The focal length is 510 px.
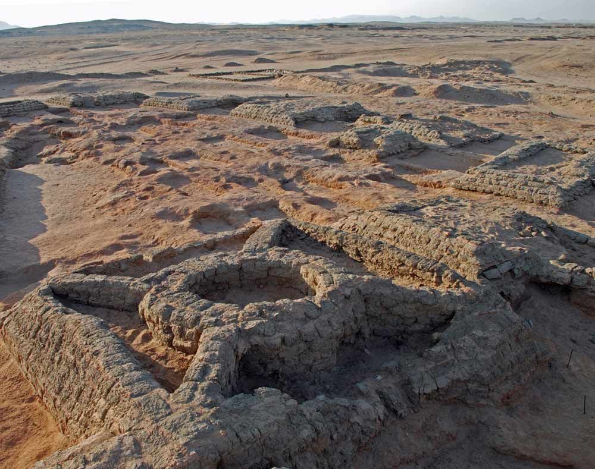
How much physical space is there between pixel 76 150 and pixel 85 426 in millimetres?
8809

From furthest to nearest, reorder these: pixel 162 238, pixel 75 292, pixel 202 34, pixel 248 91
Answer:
pixel 202 34, pixel 248 91, pixel 162 238, pixel 75 292

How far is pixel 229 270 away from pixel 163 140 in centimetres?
753

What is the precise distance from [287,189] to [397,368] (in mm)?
4951

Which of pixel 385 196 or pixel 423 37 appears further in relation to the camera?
pixel 423 37

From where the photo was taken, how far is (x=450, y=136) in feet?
35.9

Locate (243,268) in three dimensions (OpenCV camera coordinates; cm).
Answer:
(-52, 33, 482)

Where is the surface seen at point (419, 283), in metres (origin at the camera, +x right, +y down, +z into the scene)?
(1.17, 0.47, 4.84)

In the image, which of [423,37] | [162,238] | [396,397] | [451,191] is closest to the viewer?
[396,397]

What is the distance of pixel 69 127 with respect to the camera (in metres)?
12.9

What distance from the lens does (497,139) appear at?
10930mm

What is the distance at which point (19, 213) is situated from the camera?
7.85 meters

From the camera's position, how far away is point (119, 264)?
5383mm

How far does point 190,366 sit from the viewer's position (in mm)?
3480

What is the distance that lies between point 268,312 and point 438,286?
5.59 ft

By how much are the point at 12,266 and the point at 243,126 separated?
7.18 m

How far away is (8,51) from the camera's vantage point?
40.8 meters

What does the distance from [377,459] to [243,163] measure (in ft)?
23.1

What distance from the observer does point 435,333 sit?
13.8 ft

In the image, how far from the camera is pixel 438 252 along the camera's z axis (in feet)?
17.3

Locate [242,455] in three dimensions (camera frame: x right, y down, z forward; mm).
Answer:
(-318, 1277, 2922)

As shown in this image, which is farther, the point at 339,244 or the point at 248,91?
the point at 248,91

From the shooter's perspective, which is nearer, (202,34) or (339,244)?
(339,244)
